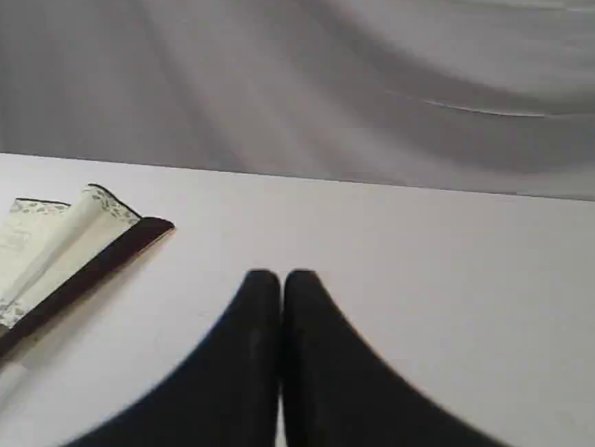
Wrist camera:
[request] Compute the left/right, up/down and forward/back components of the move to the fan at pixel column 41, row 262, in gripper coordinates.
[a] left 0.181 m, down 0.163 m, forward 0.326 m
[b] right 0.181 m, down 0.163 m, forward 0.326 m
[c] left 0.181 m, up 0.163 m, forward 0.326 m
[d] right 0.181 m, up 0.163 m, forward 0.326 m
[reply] [a]
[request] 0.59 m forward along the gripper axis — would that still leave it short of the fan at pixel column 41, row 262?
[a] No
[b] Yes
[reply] [a]
